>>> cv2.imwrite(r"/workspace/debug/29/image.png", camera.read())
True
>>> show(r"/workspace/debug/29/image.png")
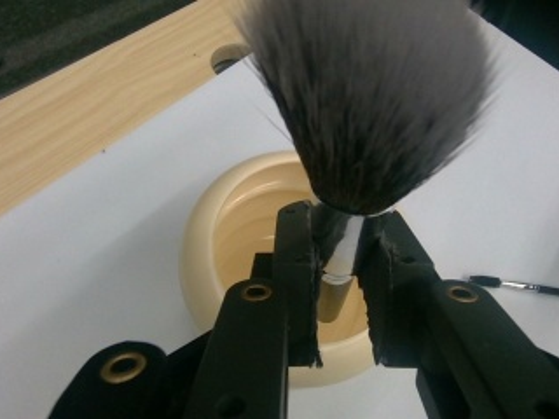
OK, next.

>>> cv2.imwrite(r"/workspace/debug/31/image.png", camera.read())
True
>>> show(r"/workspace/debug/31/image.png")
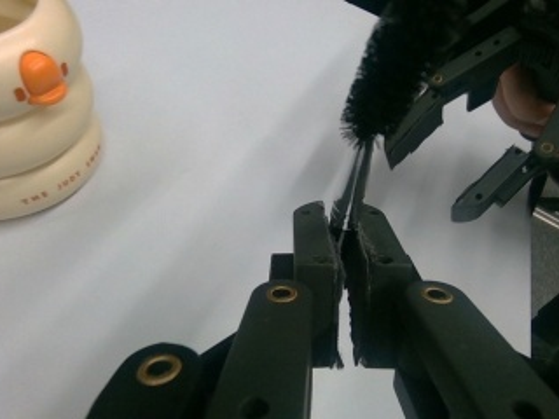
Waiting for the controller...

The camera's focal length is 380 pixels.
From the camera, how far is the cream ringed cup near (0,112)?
around 15.8 centimeters
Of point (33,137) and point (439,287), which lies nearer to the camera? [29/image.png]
point (439,287)
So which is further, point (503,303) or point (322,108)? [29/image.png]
point (503,303)
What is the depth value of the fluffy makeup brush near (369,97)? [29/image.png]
around 6.2 centimeters
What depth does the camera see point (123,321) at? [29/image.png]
around 22.0 centimeters
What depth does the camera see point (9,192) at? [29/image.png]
around 26.8 centimeters
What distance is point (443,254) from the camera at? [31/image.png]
around 26.8 centimeters
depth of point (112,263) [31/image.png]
around 21.2 centimeters
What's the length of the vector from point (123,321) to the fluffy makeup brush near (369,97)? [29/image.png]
around 20.6 centimeters
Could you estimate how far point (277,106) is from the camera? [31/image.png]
around 31.7 centimeters
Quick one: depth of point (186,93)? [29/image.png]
around 32.3 centimeters
